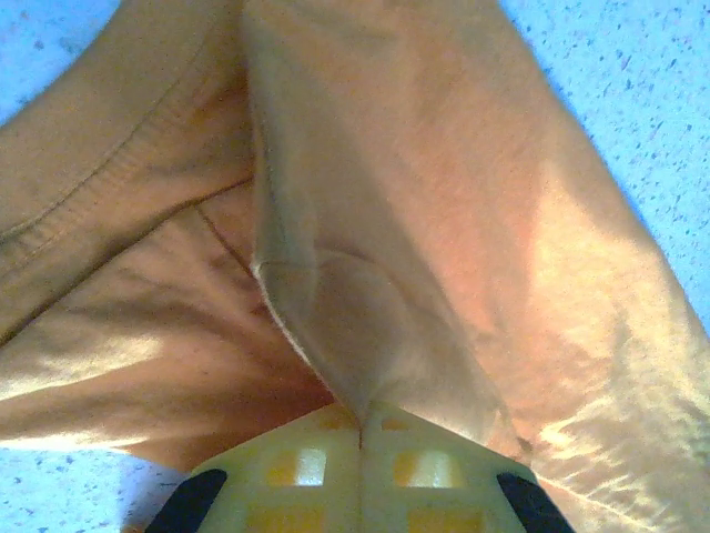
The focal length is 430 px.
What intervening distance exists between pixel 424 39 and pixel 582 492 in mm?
278

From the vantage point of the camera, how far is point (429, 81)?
138mm

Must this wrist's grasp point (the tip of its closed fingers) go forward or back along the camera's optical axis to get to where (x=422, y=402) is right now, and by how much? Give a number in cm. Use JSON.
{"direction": "forward", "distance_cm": 6.0}

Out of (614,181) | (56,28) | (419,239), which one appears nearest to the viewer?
(56,28)

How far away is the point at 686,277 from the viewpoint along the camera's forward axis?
0.816 ft

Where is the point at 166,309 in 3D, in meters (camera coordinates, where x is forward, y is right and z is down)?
(0.127, -0.056, 0.013)

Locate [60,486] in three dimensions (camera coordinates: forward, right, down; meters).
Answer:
(0.146, -0.101, 0.075)

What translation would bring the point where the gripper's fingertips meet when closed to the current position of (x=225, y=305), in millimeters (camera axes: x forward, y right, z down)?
(43, -42, -22)

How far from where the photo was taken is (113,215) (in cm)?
12.1

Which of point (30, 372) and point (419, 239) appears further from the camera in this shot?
point (419, 239)

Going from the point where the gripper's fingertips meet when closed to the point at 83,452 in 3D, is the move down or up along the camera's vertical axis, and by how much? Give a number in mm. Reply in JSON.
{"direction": "down", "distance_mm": 29}

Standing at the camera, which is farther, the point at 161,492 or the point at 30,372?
the point at 161,492

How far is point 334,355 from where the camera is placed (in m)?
0.119

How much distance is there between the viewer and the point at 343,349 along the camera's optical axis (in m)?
0.121

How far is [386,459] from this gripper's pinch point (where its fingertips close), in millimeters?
26

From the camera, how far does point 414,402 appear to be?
15.0 centimetres

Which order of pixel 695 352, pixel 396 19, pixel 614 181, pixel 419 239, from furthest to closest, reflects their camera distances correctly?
pixel 695 352, pixel 614 181, pixel 419 239, pixel 396 19

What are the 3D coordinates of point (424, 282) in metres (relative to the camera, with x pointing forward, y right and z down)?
(0.160, 0.026, 0.006)

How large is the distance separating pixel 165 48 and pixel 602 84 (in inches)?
6.49

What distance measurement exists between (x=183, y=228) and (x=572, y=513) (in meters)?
0.312

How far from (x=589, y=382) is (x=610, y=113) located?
0.130m

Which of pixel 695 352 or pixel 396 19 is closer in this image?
pixel 396 19

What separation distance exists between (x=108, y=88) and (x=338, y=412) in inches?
3.99

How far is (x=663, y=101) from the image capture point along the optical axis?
0.192m

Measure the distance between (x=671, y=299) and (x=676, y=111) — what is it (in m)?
0.091

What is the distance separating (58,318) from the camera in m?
0.113

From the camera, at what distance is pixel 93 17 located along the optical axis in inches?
4.17
